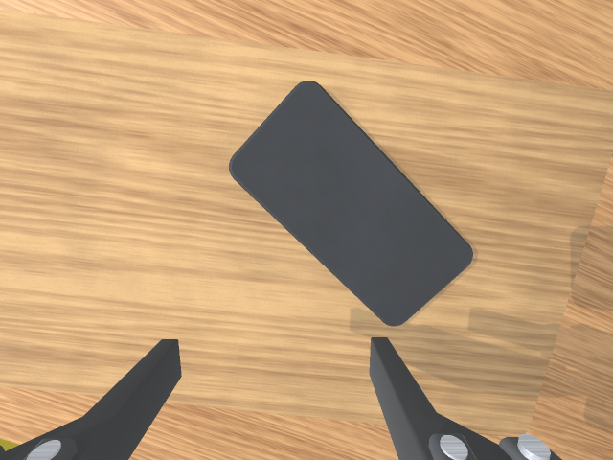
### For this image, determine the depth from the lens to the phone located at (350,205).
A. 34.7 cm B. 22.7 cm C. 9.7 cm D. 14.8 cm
D

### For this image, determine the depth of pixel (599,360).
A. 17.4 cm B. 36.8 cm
A

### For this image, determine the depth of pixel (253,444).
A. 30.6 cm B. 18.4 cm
B

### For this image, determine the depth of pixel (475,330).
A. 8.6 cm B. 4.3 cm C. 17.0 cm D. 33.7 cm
C

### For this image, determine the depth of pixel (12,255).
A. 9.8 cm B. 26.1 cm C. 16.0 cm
C

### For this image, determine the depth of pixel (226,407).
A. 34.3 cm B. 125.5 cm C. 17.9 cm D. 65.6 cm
C

